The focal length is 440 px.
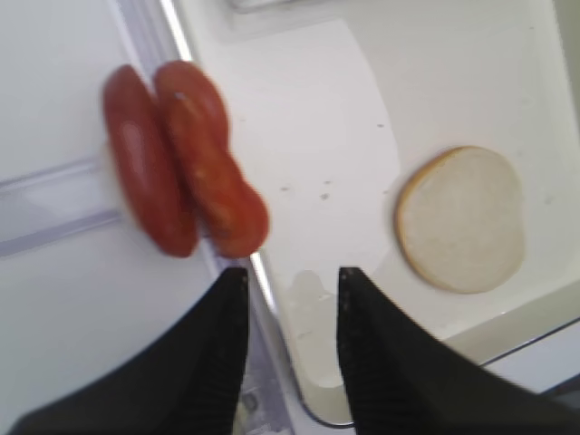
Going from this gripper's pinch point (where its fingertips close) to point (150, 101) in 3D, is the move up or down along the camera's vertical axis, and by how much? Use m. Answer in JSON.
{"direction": "up", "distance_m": 0.067}

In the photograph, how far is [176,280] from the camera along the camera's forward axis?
0.240 metres

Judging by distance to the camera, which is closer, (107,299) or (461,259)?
(107,299)

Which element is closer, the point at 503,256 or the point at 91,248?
the point at 91,248

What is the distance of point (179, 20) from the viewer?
0.741 ft

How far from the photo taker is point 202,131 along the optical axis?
0.183m

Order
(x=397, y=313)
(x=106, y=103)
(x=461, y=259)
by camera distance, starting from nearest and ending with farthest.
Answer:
(x=397, y=313)
(x=106, y=103)
(x=461, y=259)

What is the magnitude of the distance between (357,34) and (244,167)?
9.9 cm

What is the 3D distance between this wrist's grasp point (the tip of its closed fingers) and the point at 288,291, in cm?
14.0

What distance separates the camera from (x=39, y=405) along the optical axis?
22.9 cm

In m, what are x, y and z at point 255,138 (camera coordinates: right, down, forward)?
(-0.020, -0.032, 0.243)

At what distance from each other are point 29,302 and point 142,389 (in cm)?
19.3

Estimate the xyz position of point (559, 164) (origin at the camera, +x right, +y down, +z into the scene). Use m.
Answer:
(0.181, -0.022, 0.302)

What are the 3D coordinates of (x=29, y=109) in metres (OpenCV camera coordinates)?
(-0.124, -0.041, 0.212)

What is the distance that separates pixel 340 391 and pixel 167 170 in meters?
0.174

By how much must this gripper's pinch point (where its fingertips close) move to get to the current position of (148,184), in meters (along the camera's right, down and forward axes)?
(-0.059, -0.033, 0.058)

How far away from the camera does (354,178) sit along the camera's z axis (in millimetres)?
262

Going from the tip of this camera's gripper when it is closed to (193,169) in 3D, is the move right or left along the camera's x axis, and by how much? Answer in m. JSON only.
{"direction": "left", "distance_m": 0.044}

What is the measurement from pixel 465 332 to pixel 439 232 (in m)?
0.070

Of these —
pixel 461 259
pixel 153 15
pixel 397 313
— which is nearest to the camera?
pixel 397 313

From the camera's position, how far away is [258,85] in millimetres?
240

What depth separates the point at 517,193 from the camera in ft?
0.966

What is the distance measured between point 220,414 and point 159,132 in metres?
0.130

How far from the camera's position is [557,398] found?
0.325m

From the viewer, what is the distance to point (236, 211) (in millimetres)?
193

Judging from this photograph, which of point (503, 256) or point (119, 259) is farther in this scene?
point (503, 256)

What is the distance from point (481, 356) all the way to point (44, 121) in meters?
0.277
